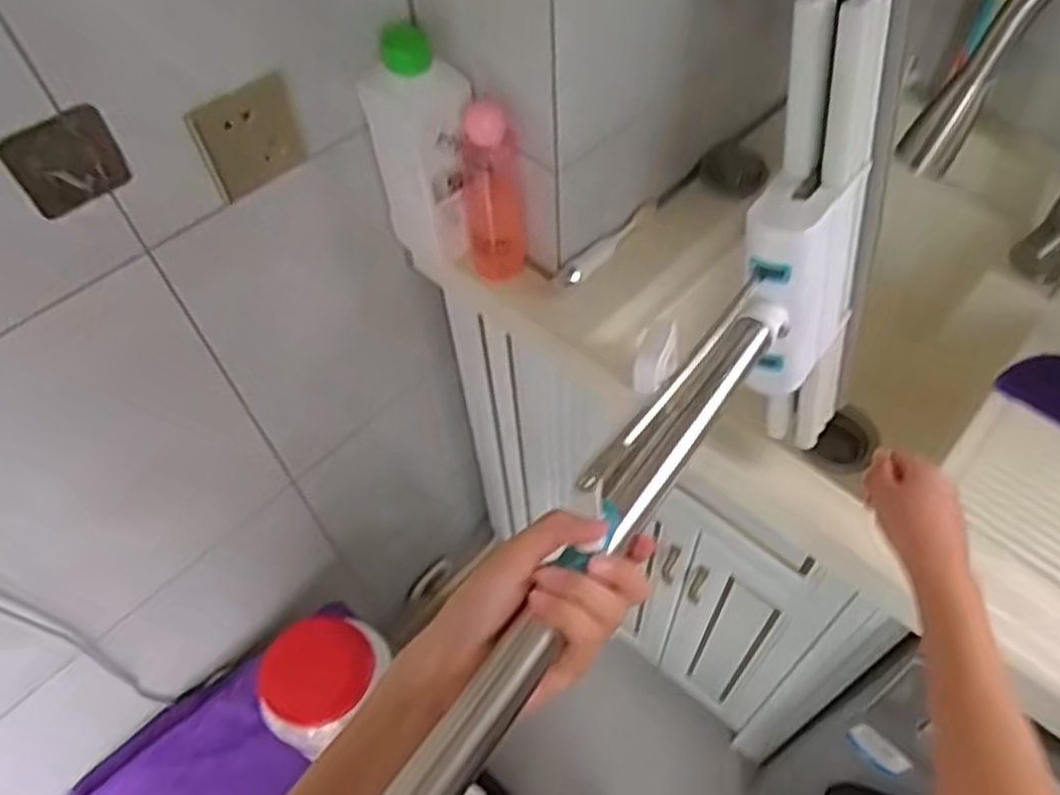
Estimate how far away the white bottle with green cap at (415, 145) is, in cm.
76.9
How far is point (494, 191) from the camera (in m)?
0.753
